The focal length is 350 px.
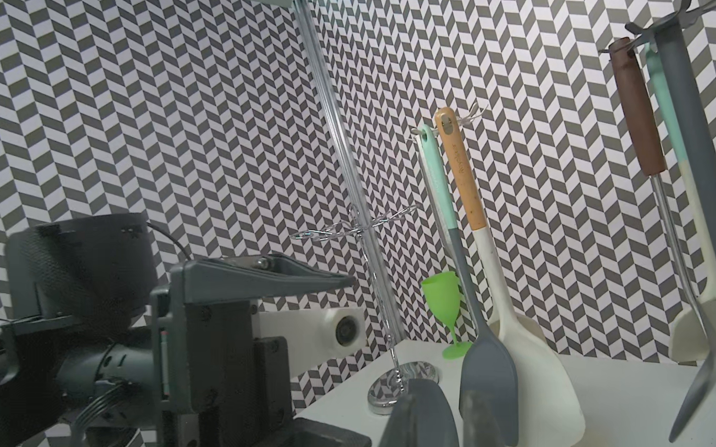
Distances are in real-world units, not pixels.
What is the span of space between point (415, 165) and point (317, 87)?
0.366 metres

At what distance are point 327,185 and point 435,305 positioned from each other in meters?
0.407

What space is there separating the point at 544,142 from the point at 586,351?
33.9 centimetres

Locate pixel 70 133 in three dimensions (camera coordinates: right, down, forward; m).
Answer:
(-0.500, -0.153, 0.691)

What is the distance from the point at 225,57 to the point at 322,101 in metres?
0.240

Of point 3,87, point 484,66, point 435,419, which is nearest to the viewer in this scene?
point 435,419

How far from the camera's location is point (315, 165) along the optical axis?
37.17 inches

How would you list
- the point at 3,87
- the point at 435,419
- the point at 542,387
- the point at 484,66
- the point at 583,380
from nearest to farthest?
the point at 435,419 < the point at 542,387 < the point at 583,380 < the point at 484,66 < the point at 3,87

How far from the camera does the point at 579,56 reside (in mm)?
463

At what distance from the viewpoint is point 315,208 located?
36.77 inches

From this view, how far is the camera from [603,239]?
499mm

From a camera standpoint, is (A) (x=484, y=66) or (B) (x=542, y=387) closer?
(B) (x=542, y=387)

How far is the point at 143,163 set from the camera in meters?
0.743

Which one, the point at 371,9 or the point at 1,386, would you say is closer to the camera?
the point at 1,386

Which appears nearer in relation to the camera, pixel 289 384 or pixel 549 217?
pixel 289 384

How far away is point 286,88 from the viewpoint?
0.919 m

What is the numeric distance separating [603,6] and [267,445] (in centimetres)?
59.1

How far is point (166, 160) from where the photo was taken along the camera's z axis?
2.511 ft

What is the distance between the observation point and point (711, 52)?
1.167 ft

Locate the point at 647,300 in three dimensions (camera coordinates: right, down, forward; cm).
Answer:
(42.8, 10.7, 47.2)

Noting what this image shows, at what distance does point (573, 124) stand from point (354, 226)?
0.589 metres

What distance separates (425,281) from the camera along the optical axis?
799 millimetres

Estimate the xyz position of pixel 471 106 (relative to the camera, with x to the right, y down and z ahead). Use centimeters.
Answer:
(21.5, -20.4, 62.1)
